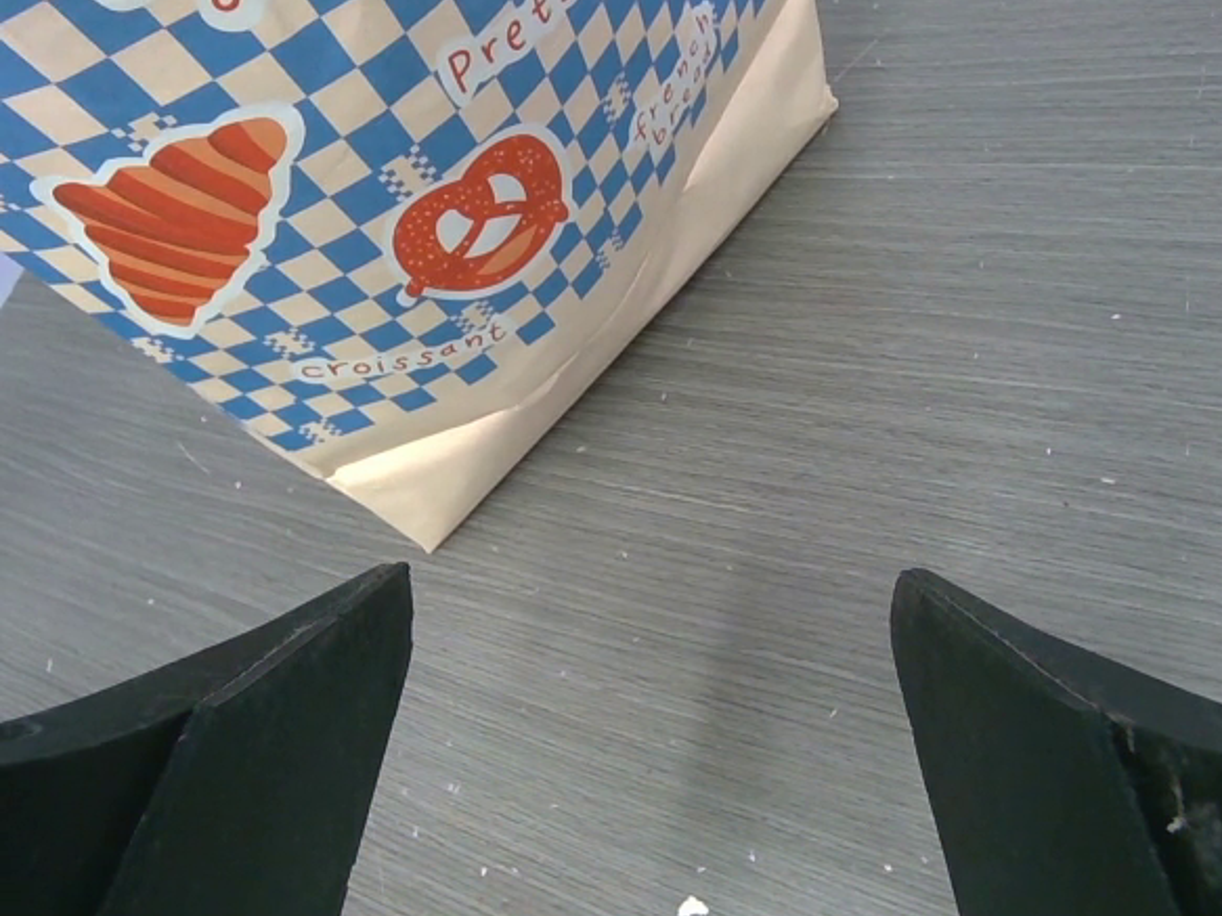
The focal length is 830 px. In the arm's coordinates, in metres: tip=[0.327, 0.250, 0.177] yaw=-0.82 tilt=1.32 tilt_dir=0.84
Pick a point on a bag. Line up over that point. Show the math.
Bag: at (388, 206)
Going straight down, the gripper lands at: (812, 718)
Error right in the image ≈ -0.072 m
Error up in the image ≈ 0.111 m
Image right, in the arm's axes = (cos(yaw), sin(yaw)) = (cos(-0.82), sin(-0.82)) = (0.682, -0.731)
Image up, in the arm's axes = (-sin(yaw), cos(yaw)) = (0.731, 0.682)
Move = error right × image right + error up × image up = -0.072 × (0.682, -0.731) + 0.111 × (0.731, 0.682) = (0.032, 0.128) m
New position = tip + move = (0.327, 0.250) + (0.032, 0.128) = (0.359, 0.378) m
Distance to move = √(0.032² + 0.128²) = 0.132 m
Lined up before the move (within 0.02 m)? 0.132 ≥ 0.02, so no
